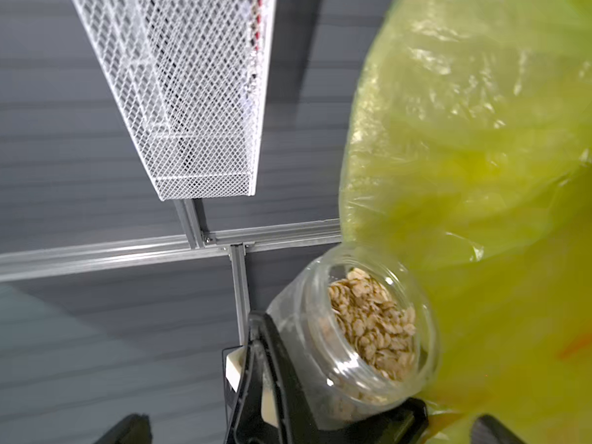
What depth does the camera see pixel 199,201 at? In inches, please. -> 25.9 in
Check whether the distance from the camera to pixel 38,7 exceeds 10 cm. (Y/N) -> Y
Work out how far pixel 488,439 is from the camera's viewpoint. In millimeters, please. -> 80 mm
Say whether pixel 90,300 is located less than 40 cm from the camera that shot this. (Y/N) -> N
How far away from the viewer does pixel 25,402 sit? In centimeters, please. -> 64.2 cm
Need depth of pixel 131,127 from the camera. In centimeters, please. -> 26.2 cm
